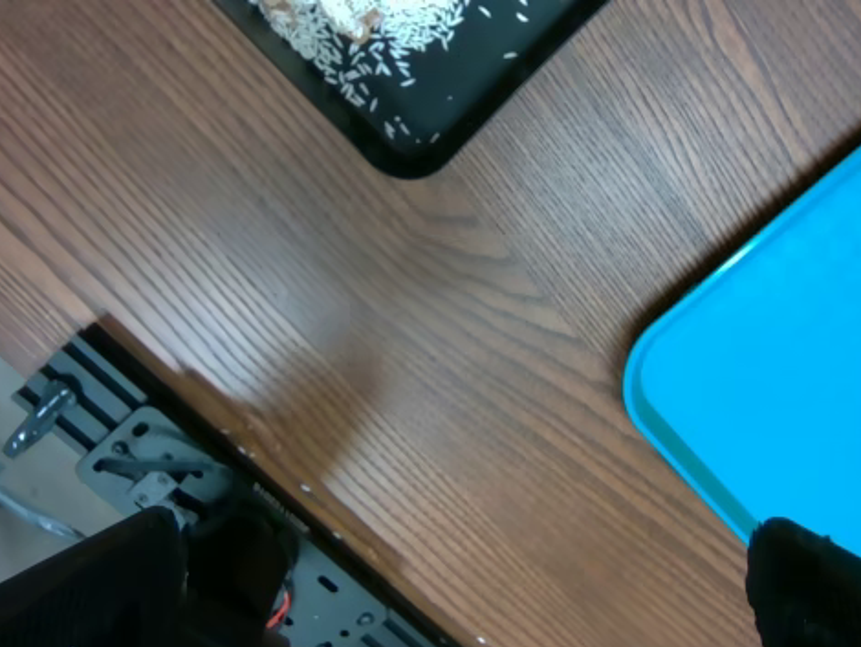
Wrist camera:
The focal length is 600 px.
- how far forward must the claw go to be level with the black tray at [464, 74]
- Approximately 0.257 m
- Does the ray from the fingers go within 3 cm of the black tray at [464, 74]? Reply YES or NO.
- NO
